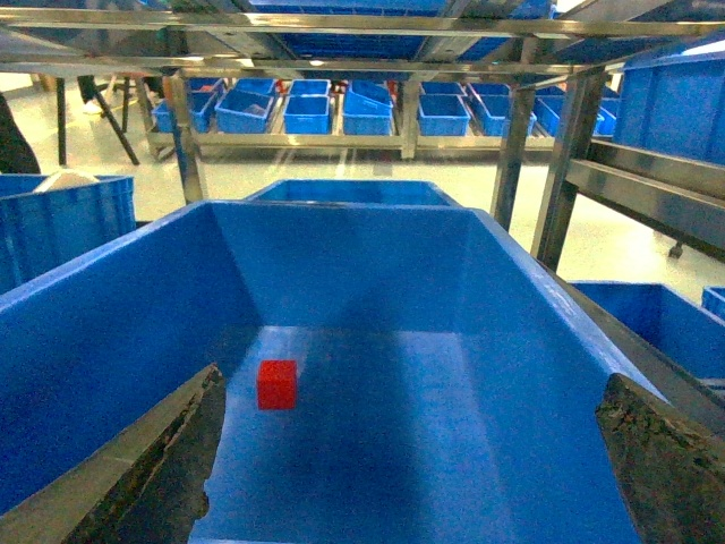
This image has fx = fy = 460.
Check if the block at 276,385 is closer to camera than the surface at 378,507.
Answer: no
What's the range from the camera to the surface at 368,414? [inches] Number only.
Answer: 17.6
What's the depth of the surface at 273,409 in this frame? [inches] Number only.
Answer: 17.5
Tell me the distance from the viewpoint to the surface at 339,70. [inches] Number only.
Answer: 31.5
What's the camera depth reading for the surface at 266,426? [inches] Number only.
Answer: 16.6
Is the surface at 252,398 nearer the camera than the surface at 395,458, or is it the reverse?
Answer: surface at 395,458
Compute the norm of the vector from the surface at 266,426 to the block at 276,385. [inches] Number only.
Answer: 1.5
